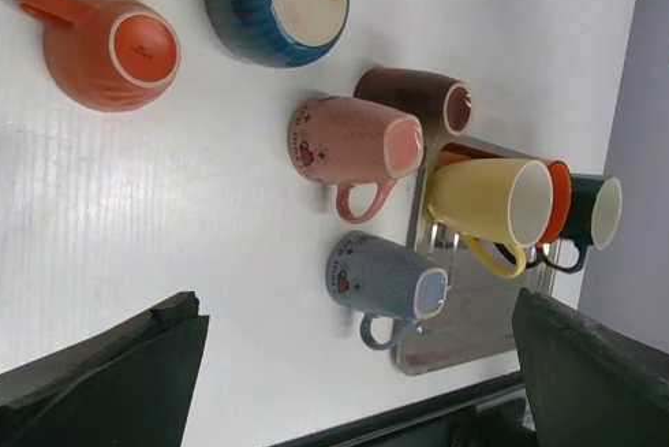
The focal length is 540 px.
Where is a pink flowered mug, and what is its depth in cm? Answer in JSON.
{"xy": [348, 141], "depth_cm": 37.3}
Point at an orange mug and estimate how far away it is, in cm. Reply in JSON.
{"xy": [111, 52], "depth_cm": 25.7}
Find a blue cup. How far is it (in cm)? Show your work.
Position in the image: (376, 278)
Edges: (349, 234), (418, 324)
Size in pixels = √((418 − 349)² + (324 − 234)²) = 113 px
True size ≈ 9.8 cm
Depth = focal length × true size / size in pixels = 540 × 9.8 / 113 = 46.8 cm
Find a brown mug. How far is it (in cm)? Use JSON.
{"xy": [436, 97], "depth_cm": 40.6}
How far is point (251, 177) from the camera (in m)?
0.391
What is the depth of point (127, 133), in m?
0.322
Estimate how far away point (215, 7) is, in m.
0.331
